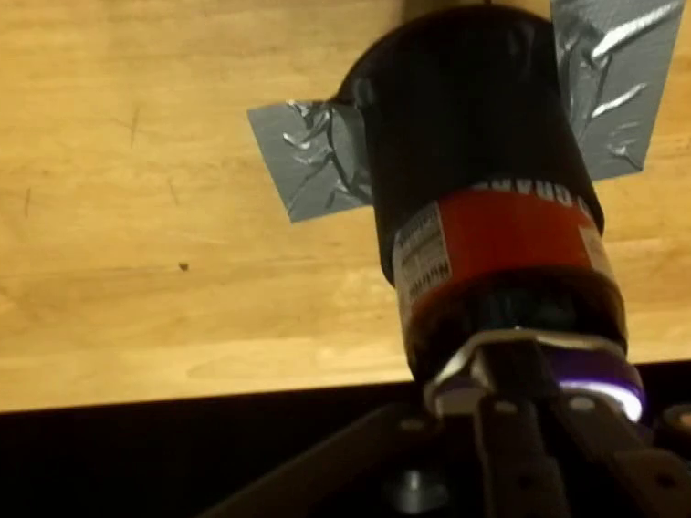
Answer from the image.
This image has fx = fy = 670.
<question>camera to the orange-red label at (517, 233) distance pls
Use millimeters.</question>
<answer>Around 189 mm</answer>
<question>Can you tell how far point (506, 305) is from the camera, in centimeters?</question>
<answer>Around 17.8 cm</answer>
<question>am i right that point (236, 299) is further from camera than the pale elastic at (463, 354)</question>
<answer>Yes</answer>
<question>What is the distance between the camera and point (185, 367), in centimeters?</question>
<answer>Around 43.6 cm</answer>
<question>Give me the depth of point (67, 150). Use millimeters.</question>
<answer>Around 281 mm</answer>
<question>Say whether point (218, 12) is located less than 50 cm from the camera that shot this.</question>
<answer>Yes</answer>
